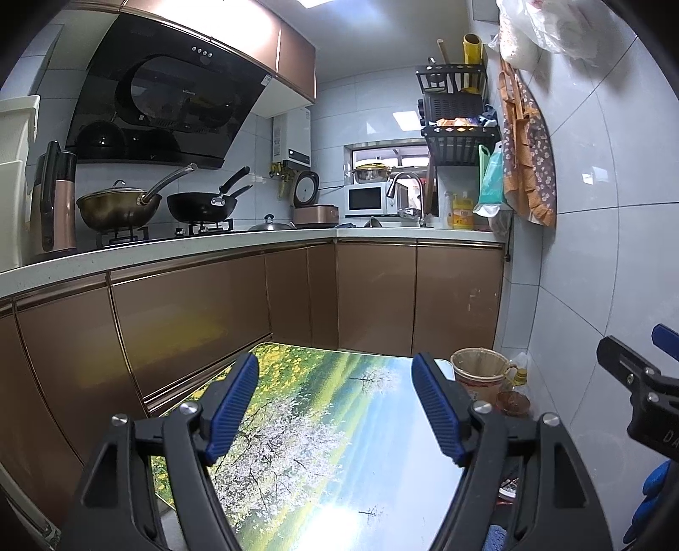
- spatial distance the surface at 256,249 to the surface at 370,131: 149.2 cm.
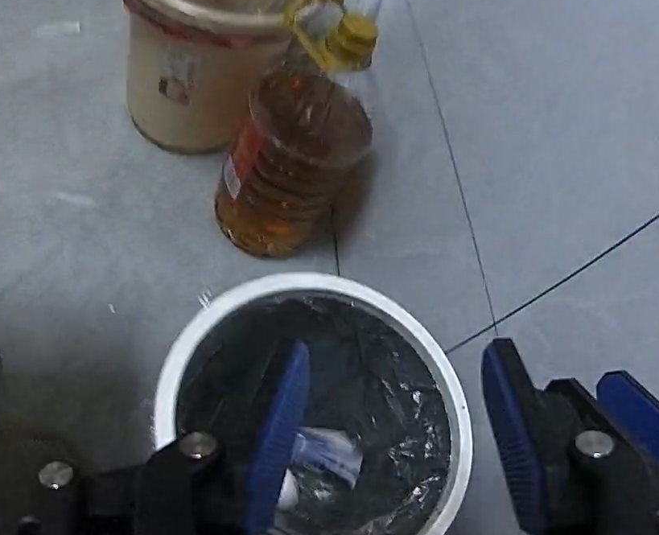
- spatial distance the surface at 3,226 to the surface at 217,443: 64.7 cm.
